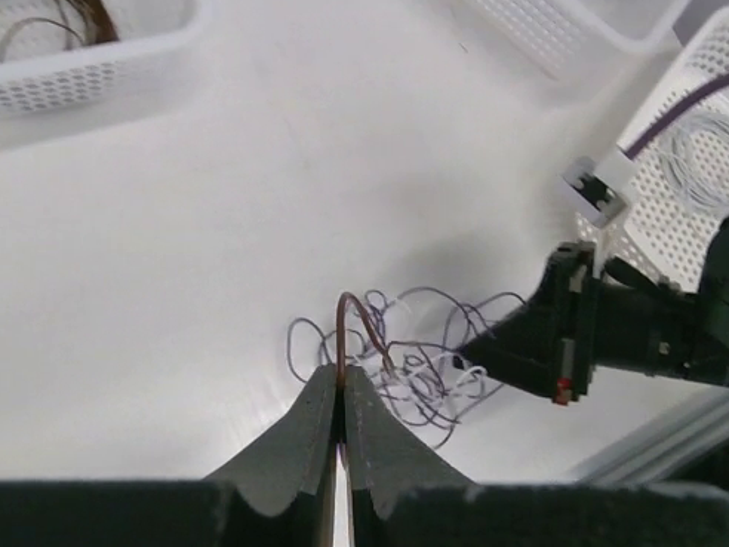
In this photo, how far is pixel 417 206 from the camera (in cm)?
54.1

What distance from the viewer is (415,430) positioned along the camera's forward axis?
0.475m

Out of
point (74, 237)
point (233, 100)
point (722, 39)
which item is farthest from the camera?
point (722, 39)

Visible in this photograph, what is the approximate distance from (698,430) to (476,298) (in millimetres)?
254

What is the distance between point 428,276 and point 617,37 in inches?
10.72

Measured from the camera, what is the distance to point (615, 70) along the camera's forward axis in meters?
0.666

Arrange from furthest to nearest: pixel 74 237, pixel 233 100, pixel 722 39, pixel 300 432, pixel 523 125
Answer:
pixel 722 39, pixel 523 125, pixel 233 100, pixel 74 237, pixel 300 432

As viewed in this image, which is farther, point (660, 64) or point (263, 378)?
point (660, 64)

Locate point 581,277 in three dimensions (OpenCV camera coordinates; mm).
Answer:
(137, 3, 372)

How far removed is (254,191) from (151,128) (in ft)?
0.328

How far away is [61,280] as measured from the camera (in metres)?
0.431

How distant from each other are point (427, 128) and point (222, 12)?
21.8cm

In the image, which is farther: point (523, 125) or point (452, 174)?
point (523, 125)

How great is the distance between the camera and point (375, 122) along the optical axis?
0.556 m

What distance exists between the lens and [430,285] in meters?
0.520

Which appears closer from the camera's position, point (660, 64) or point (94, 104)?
point (94, 104)

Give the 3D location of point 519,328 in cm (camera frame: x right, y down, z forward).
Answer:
(10.9, 3.9, 41.3)

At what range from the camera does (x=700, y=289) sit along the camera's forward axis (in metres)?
0.321

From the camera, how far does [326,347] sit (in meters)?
0.475

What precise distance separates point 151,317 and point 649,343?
0.350 meters

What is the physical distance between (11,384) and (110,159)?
0.191 metres

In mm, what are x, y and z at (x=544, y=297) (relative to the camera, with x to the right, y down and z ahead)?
(121, 16, 396)

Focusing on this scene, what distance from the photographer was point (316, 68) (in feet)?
1.825
